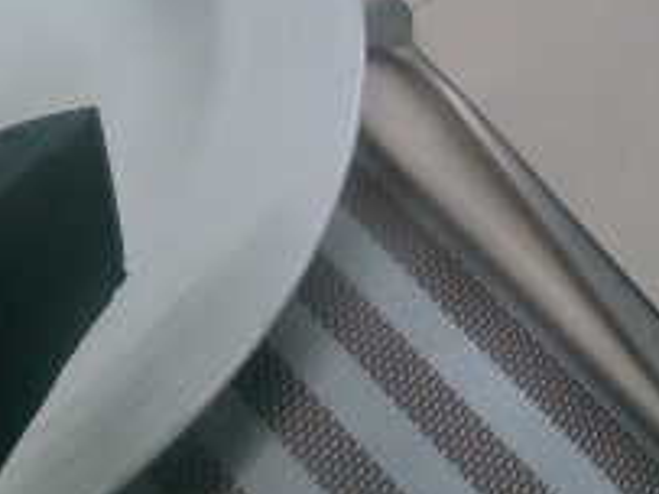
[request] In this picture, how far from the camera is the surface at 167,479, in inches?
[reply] 5.8in
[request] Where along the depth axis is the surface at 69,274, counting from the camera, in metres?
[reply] 0.083m
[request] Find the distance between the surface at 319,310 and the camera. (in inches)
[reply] 6.3in
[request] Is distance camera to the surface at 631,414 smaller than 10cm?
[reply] Nope
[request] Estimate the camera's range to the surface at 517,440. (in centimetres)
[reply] 15.2cm
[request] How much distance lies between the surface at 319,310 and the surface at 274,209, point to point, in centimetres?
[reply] 3.6cm
